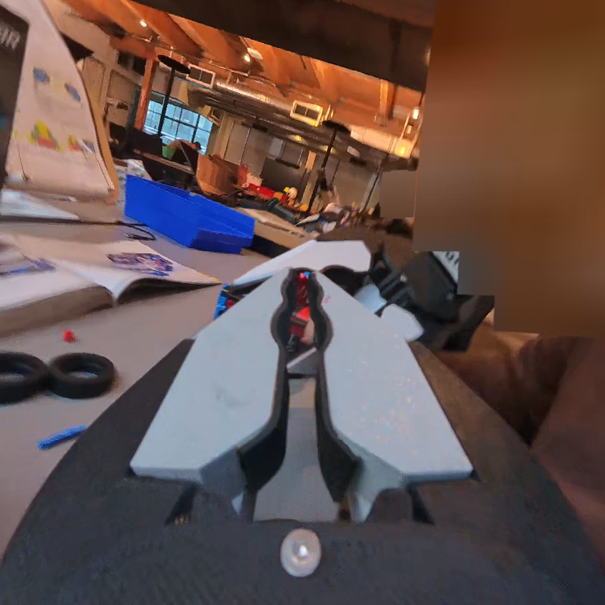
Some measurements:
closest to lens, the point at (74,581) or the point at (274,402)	the point at (74,581)
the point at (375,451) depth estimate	67 millimeters
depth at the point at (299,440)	282 millimeters
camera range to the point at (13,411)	216 millimeters
